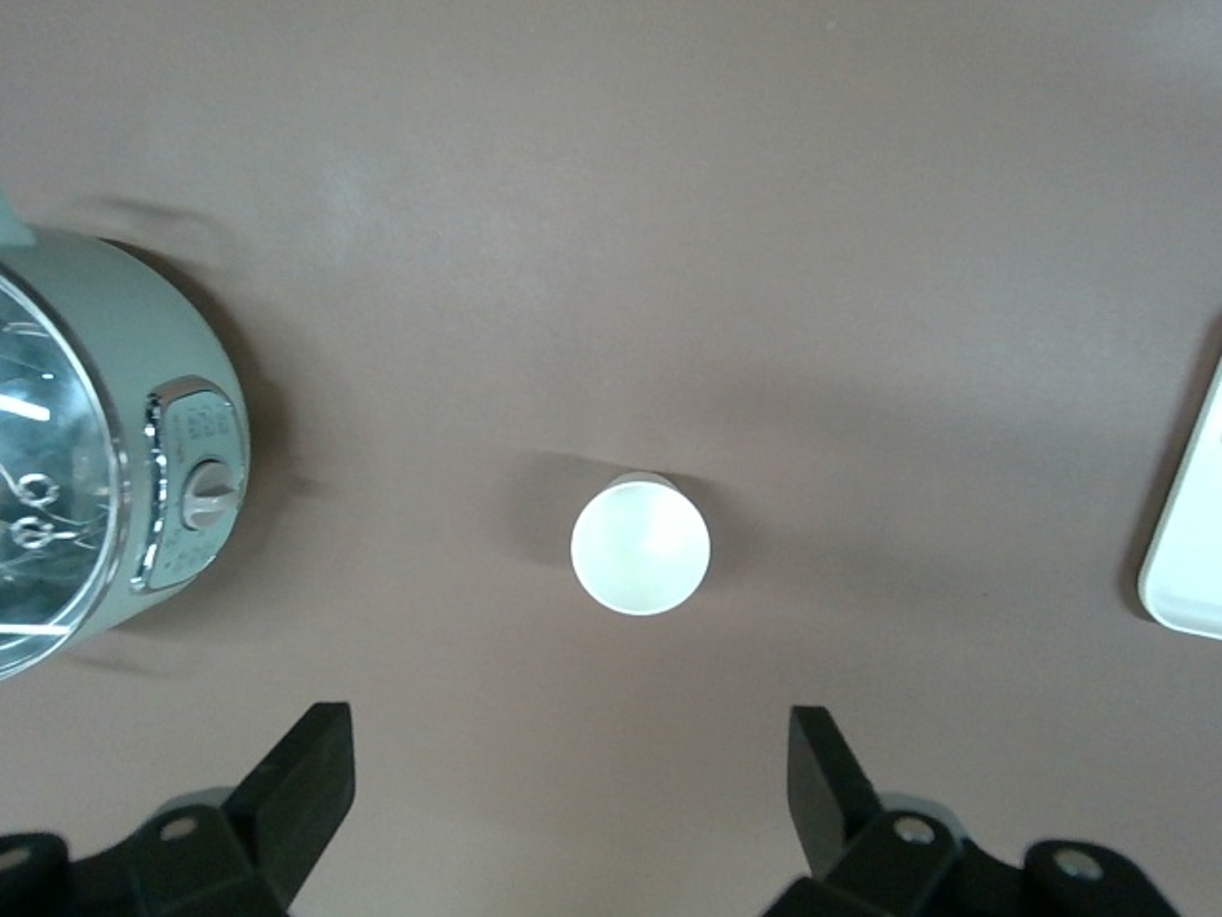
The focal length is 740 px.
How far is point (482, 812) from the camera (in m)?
0.542
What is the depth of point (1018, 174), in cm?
44.6
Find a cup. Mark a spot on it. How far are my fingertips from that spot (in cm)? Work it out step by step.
Where the fingertips would meet: pixel (570, 746), depth: about 16.4 cm
Cup: pixel (640, 545), depth: about 41.3 cm
Ahead = object depth - fingertip depth = 41.3 - 16.4 = 24.9 cm
Right of the fingertips: about 2.3 cm
Down from the fingertips: about -1.9 cm
Total distance = sqrt(ahead^2 + right^2 + down^2) = sqrt(24.9^2 + 2.3^2 + (-1.9)^2) = 25.1 cm
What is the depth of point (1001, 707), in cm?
51.3
